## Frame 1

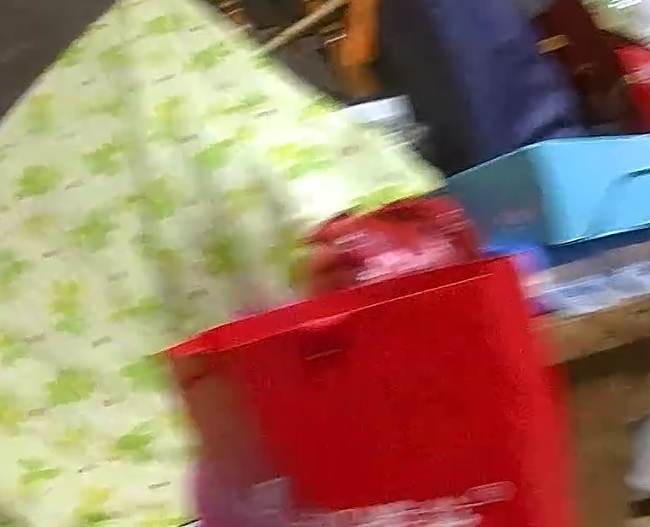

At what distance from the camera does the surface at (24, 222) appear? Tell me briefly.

Estimated at 118.9 cm.

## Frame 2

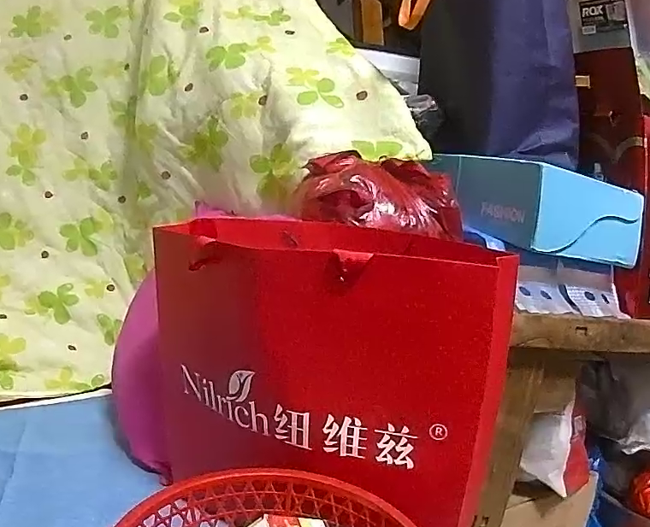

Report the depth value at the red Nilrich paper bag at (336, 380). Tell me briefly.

Close to 40.2 cm.

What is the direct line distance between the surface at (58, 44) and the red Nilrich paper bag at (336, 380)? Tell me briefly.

approx 115.5 cm

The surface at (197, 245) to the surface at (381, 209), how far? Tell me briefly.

Somewhere around 23.0 cm.

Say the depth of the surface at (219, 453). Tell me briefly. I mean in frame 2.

Roughly 49.4 cm from the viewpoint.

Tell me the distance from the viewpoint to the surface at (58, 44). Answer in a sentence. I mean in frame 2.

That's 110.6 cm.

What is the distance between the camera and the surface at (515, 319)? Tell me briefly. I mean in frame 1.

Approximately 30.7 cm.

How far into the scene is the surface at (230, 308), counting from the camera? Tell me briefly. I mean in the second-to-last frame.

95.1 cm, roughly.

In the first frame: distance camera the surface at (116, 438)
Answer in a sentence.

It's roughly 107.6 cm from the lens.

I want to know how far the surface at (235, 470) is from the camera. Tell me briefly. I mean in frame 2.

Looks like 40.2 cm.

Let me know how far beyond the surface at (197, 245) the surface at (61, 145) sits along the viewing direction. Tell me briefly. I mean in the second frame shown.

67.6 cm.

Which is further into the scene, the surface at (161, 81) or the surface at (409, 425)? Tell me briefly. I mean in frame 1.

the surface at (161, 81)

